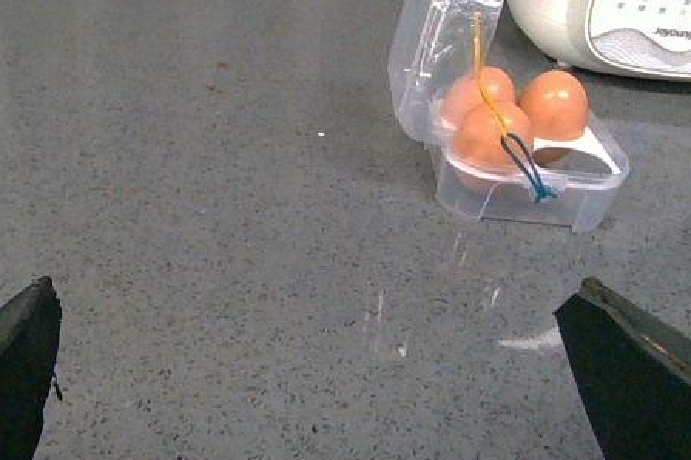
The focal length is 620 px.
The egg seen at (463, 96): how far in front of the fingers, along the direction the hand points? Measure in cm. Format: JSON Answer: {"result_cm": 24.1}
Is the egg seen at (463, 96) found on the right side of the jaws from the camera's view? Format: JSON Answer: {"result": true}
